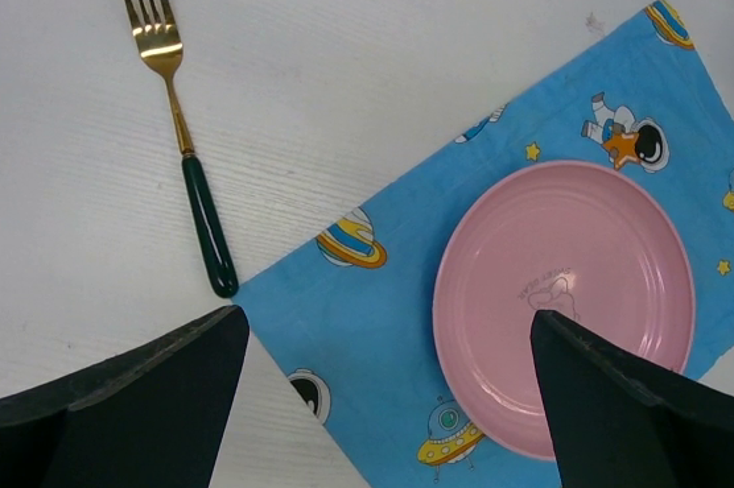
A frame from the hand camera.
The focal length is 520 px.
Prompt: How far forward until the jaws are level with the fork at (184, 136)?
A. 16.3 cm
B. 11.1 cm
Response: A

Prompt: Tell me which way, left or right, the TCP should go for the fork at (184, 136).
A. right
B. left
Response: B

